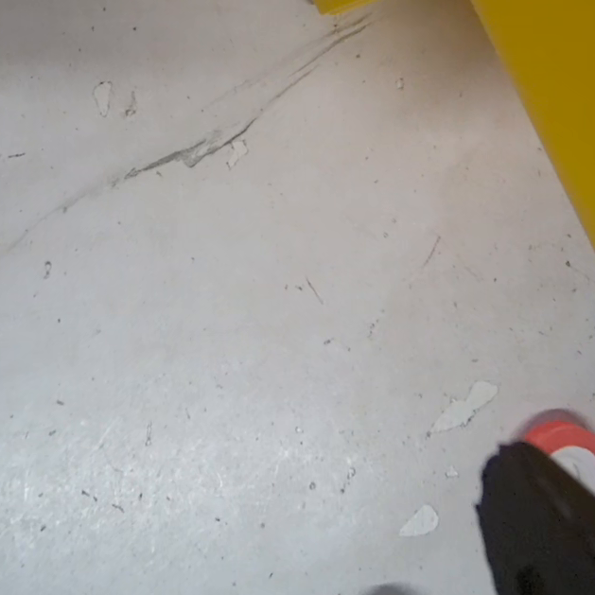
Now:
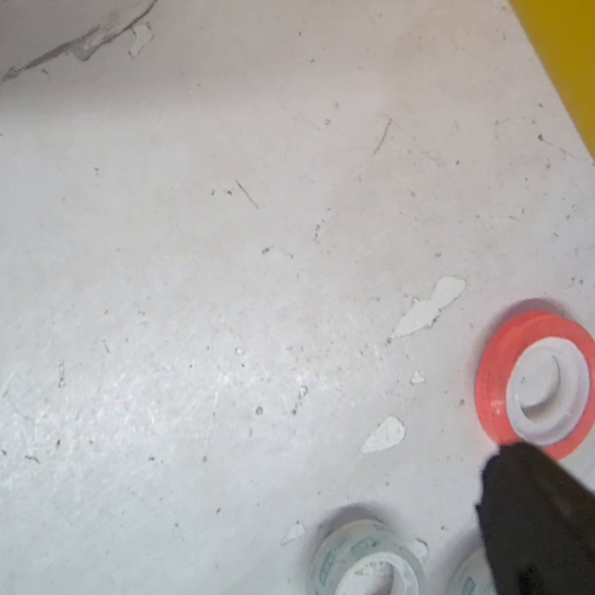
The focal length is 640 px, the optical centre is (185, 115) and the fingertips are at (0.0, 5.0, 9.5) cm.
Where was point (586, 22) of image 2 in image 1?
out of view
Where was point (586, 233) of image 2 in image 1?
out of view
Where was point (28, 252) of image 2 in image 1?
[132, 324]
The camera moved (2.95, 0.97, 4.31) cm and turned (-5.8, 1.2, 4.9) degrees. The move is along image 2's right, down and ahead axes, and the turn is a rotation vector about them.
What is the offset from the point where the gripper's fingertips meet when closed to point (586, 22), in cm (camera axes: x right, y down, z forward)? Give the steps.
Match in image 1: out of view, so can't triangulate
Estimated depth ≈ 13.2 cm
Right of the camera = (x - centre x) * depth / focal length = (586 - 185) * 13.2 / 640 = 8.3 cm
Down from the camera = (y - centre y) * depth / focal length = (22 - 115) * 13.2 / 640 = -1.9 cm
Offset = (right, down, depth) - fingertips = (8.3, -1.9, 13.2) - (0.0, 5.0, 9.5) = (8.3, -6.9, 3.7) cm
Between the fingers? no
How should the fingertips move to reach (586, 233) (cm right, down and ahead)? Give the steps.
Match in image 1: out of view, so can't triangulate
Estimated depth ≈ 25.8 cm
Right of the camera ≈ 16.3 cm
Down from the camera ≈ 4.4 cm
Offset = (right, down, depth) - fingertips = (16.3, 4.4, 25.8) - (0.0, 5.0, 9.5) = (16.3, -0.6, 16.3) cm
Between the fingers? no
